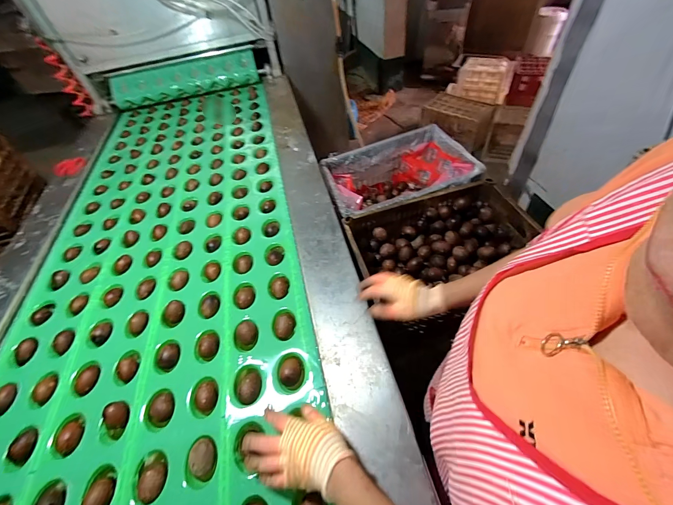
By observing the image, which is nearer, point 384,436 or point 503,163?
point 384,436

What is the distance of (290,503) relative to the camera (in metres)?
0.441

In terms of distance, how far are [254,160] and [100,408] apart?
2.590 ft

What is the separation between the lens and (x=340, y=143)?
1916mm

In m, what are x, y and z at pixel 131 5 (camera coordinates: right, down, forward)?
(-0.785, -0.946, 1.142)

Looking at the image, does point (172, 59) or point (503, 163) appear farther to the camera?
point (503, 163)

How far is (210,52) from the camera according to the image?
1364 mm

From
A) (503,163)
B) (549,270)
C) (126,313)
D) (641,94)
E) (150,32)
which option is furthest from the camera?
(503,163)

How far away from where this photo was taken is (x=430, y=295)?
1.665 ft

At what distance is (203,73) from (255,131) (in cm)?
48.7

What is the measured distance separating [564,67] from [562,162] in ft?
1.223

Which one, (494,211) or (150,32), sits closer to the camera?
(494,211)

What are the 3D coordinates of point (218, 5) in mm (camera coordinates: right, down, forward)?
(-471, -986, 1187)

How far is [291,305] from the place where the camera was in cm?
64.6

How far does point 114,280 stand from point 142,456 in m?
0.434

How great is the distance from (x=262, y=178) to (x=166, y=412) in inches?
27.02

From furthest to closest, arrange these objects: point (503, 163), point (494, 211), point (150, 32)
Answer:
point (503, 163) → point (150, 32) → point (494, 211)

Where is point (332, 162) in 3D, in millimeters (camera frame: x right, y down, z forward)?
(-15, -309, 1022)

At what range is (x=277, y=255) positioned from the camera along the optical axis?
2.392 feet

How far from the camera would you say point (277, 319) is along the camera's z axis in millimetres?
625

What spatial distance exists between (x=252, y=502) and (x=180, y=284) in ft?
1.554

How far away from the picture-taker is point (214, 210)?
0.882m

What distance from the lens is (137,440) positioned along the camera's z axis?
508 mm
